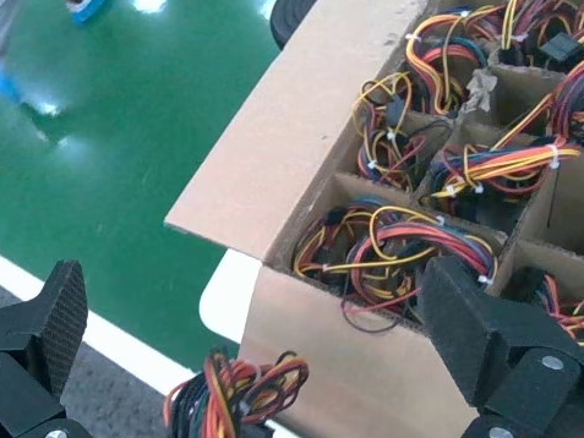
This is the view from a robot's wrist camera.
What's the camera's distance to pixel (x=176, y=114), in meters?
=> about 1.753 meters
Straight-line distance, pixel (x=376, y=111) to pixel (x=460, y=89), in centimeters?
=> about 9.6 centimeters
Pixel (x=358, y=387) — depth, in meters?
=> about 0.411 meters
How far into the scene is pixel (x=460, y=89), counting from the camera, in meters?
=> about 0.553 meters
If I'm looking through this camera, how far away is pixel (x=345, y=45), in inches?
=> about 22.5 inches
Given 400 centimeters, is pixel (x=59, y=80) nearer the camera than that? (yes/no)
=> yes
